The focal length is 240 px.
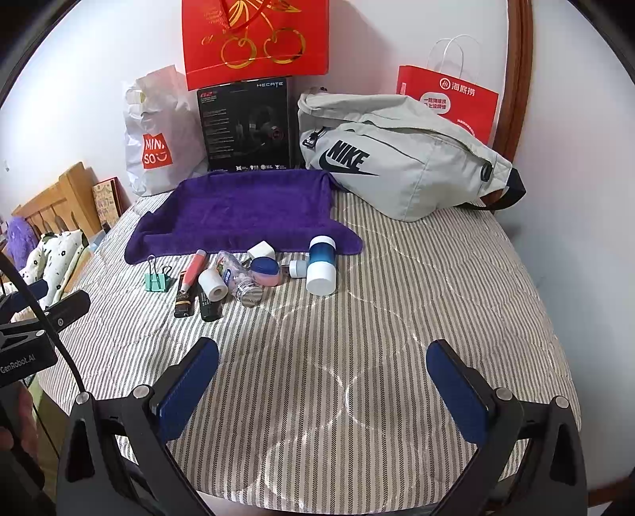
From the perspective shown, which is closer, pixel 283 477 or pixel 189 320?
pixel 283 477

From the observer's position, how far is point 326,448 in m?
0.18

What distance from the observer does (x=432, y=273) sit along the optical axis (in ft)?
1.08

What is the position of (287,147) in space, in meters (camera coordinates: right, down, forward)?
(-0.080, -0.276, 0.497)

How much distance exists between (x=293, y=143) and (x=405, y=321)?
454 mm

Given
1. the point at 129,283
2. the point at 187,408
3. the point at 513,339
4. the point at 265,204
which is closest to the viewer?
the point at 187,408

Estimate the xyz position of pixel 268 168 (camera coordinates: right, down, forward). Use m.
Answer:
(-0.128, -0.242, 0.535)

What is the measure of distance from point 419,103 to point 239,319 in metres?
0.44

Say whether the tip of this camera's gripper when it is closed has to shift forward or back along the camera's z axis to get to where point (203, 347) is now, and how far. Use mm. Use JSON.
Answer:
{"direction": "back", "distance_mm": 37}

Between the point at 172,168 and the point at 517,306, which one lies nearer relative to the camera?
the point at 517,306

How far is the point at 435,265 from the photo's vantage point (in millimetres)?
341

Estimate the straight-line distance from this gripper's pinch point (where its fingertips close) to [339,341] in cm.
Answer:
13.5

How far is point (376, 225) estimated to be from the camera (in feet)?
1.33

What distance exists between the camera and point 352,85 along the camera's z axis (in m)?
0.45

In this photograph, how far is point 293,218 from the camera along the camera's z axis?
40.8cm

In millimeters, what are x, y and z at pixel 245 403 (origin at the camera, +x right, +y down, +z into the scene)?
(-77, 132, 208)

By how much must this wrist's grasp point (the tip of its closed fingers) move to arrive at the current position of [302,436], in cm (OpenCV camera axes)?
(-2.0, 11.7, 5.9)

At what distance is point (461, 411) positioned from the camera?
69 millimetres

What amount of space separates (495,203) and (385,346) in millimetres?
406

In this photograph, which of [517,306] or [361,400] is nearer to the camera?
[361,400]

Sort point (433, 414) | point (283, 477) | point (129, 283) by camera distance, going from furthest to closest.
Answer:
point (129, 283) → point (433, 414) → point (283, 477)

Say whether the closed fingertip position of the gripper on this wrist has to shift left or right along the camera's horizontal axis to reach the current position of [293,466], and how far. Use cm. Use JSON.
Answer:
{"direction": "left", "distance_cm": 2.8}

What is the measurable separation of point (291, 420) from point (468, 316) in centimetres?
24.9

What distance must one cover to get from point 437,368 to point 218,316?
258 millimetres

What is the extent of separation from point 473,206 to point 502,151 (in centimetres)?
27.0

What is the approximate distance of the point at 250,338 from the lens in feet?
0.85

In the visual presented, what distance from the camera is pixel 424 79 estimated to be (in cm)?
35.3
